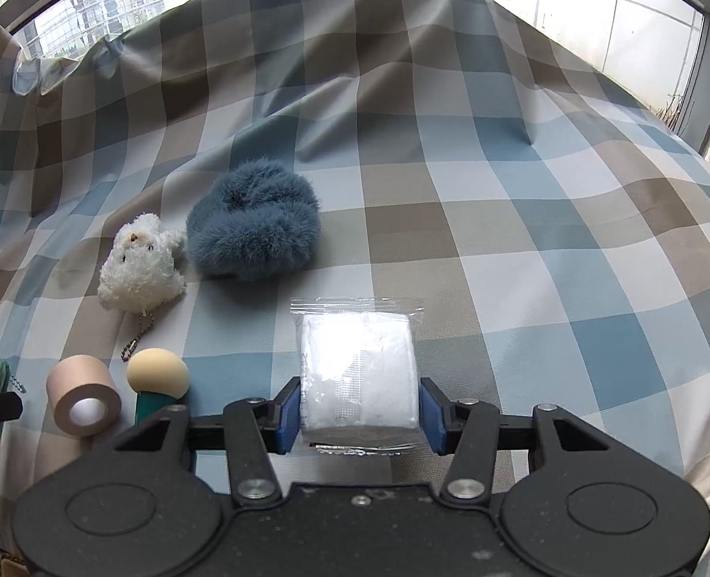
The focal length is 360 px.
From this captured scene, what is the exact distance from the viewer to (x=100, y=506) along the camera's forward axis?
0.146ft

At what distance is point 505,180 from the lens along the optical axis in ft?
0.963

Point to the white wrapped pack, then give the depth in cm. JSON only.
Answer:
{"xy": [359, 366], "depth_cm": 13.2}

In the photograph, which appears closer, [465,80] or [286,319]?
[286,319]

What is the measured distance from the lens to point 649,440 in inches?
5.67

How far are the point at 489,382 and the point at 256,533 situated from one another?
0.162 metres

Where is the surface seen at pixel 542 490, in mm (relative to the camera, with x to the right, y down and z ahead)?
(36, 38, 54)

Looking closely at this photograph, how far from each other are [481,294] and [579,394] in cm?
8.9

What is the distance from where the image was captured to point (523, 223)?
10.13 inches

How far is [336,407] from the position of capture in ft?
0.408

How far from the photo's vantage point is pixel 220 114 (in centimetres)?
35.2

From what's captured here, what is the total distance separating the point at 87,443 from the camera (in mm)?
166

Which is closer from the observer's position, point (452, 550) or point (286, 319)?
point (452, 550)

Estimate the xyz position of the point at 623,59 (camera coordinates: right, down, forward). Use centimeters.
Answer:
(88.9, -77.9, 75.2)

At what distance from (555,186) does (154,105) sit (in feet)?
1.515

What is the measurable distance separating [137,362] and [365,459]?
0.428 ft

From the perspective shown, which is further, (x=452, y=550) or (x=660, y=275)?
(x=660, y=275)

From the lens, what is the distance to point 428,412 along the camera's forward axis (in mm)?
117
